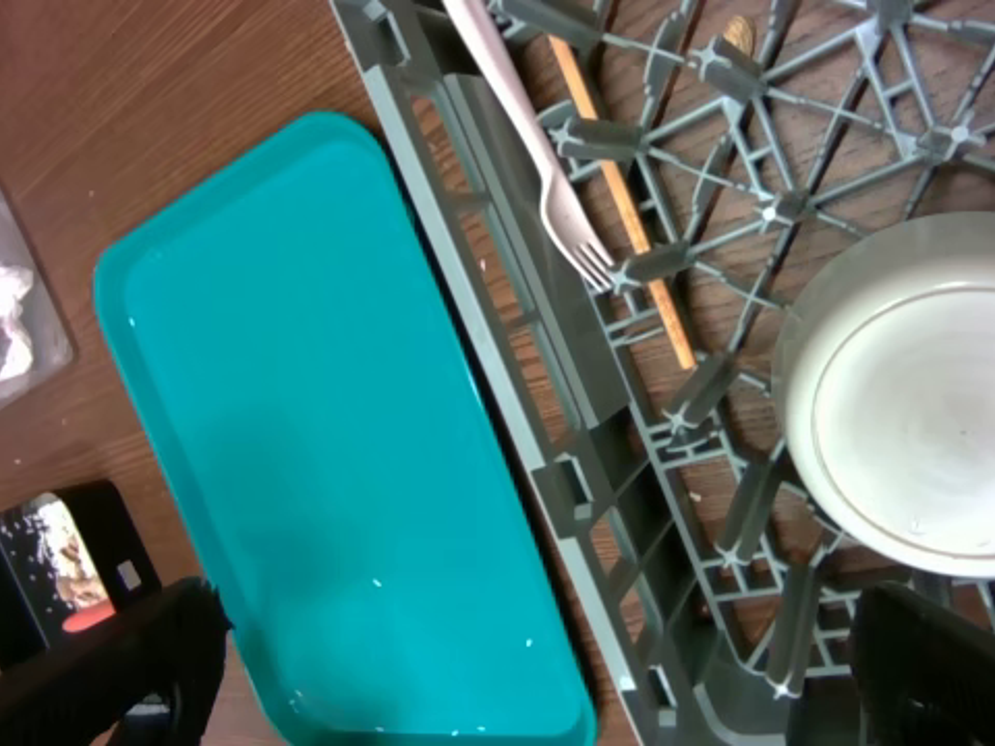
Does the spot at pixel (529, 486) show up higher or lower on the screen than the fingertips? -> Higher.
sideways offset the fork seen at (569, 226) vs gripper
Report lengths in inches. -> Right by 0.5 in.
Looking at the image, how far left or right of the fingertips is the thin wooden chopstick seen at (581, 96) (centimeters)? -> Right by 1.7 cm.
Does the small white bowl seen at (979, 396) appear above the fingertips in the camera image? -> Yes.
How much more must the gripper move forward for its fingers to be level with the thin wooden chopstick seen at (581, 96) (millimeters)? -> 234 mm.
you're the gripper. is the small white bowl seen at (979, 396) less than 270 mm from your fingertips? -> Yes.
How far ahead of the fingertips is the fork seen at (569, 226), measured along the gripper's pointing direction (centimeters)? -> 23.2 cm.
